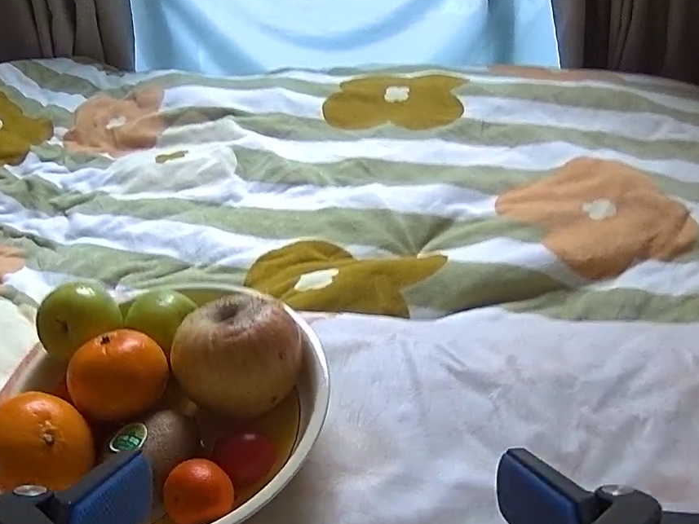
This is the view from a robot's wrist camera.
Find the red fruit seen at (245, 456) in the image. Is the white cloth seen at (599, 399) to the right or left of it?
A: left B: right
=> B
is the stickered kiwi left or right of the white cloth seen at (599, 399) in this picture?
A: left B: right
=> A
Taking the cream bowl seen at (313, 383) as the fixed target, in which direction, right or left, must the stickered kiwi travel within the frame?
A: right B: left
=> A
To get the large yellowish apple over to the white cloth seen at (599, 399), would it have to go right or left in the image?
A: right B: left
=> A
